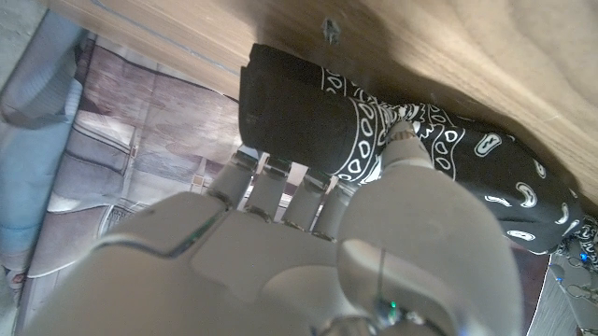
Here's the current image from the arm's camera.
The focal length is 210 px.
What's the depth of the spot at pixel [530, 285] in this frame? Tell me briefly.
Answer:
The range from the camera to the spot at pixel [530, 285] is 860mm.
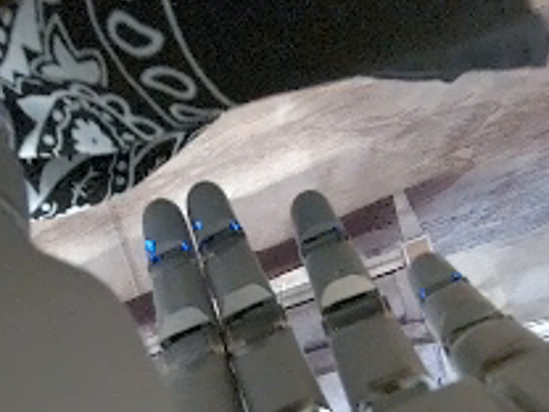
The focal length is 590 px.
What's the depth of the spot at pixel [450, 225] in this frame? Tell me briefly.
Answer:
The range from the camera to the spot at pixel [450, 225] is 627mm.
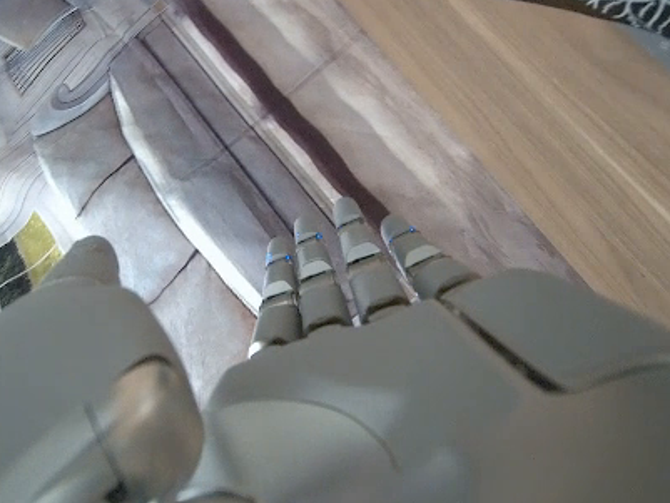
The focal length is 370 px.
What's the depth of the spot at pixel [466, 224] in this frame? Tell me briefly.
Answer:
The range from the camera to the spot at pixel [466, 224] is 505mm.
